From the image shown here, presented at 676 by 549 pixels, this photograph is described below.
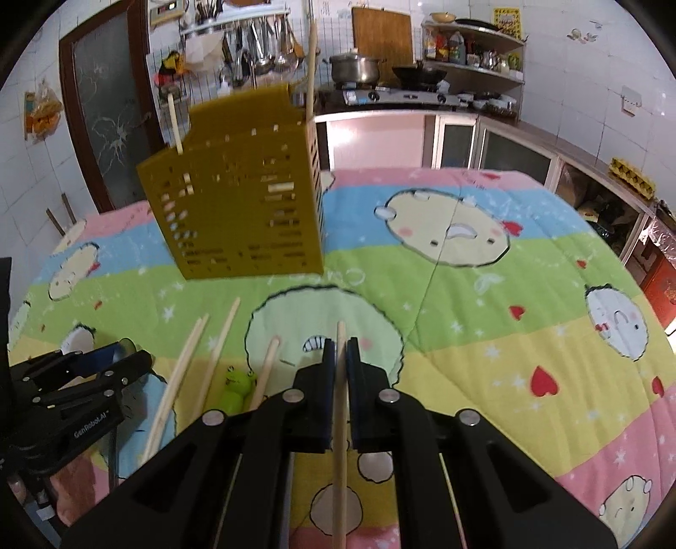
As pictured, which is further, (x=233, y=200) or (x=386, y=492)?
(x=233, y=200)

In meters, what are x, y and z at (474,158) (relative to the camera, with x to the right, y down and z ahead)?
(0.807, -0.710, 1.285)

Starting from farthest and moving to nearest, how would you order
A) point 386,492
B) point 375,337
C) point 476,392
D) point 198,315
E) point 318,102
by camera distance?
point 318,102 → point 198,315 → point 375,337 → point 476,392 → point 386,492

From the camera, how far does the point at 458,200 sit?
300mm

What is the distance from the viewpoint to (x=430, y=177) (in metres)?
0.349

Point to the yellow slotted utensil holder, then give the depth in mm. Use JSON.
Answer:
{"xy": [241, 202], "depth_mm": 187}

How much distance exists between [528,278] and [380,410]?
211 millimetres

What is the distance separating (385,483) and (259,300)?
16.7cm

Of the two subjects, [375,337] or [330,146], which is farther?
[330,146]

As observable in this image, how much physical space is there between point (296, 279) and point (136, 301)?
0.183 meters

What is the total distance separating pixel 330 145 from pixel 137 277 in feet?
3.179

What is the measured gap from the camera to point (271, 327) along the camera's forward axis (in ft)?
0.621

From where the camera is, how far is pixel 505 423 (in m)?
0.120

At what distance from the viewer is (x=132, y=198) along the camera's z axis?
1222 mm

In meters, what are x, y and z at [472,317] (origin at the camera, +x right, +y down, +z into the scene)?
(0.103, 0.031, 0.180)

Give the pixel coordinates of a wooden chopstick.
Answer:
[340, 444]

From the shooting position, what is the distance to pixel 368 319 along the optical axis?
19.1 centimetres

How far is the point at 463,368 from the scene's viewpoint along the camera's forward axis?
154mm

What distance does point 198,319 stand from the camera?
19.8 cm
